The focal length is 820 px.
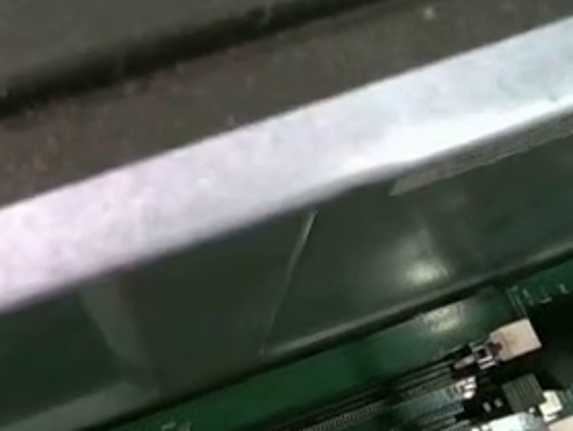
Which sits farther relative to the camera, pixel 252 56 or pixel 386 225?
pixel 386 225

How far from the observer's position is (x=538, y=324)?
0.601ft

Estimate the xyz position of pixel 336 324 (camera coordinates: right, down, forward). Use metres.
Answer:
(0.010, 0.023, 0.179)

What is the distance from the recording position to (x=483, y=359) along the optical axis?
180 millimetres

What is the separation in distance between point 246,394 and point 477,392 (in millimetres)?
50

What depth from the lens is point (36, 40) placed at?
0.138 ft

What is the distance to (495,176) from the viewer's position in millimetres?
108

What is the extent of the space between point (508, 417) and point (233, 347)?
0.067 meters

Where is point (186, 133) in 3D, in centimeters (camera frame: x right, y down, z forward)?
(-0.5, -0.4, 4.3)

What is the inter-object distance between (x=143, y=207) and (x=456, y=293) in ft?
0.533

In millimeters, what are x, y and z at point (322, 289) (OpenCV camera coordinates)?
(6, 12, 135)

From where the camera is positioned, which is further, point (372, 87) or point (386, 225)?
point (386, 225)

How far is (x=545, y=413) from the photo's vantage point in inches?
7.08

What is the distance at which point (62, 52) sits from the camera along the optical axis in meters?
0.042

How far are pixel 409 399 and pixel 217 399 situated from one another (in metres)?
0.042

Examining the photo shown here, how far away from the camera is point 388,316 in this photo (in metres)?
0.190

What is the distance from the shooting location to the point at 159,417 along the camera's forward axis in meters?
0.181

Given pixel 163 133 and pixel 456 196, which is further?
pixel 456 196

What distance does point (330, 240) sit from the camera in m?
0.107
